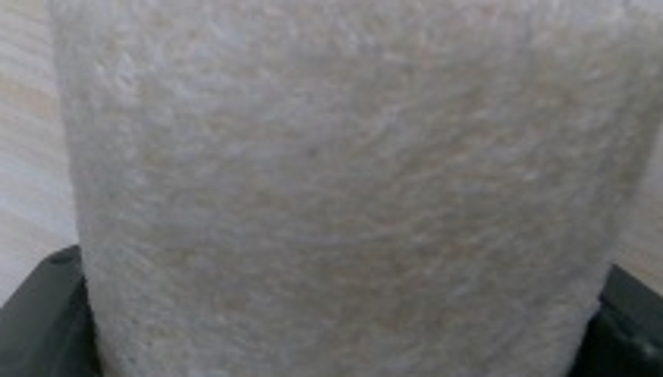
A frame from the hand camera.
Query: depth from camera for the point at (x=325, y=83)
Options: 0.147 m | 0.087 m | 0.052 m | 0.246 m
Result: 0.052 m
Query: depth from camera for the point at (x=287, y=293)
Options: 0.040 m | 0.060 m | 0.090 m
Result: 0.060 m
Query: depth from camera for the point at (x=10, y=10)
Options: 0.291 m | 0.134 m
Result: 0.134 m
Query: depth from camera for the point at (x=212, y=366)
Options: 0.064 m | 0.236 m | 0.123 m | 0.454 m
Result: 0.064 m
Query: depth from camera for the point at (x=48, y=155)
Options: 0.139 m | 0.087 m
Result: 0.139 m
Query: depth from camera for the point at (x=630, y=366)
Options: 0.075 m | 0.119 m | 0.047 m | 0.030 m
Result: 0.075 m
